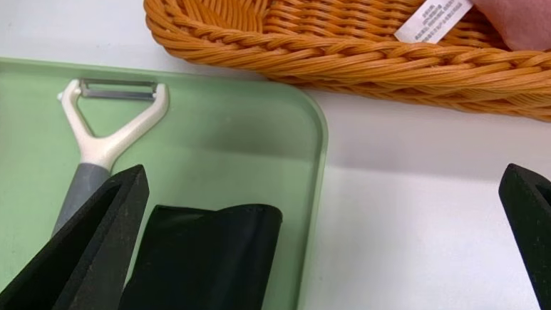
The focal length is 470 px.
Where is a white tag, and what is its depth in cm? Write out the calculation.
Location: (434, 9)
Endpoints: (421, 5), (448, 31)
Apparent size = sqrt((448 - 421)**2 + (31 - 5)**2) = 37 px
Actual size ~ 2.1 cm
Distance = focal length * actual size / apparent size = 470 * 2.1 / 37 = 26.7 cm
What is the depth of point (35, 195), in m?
0.28
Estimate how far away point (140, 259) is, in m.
0.24
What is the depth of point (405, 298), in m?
0.25
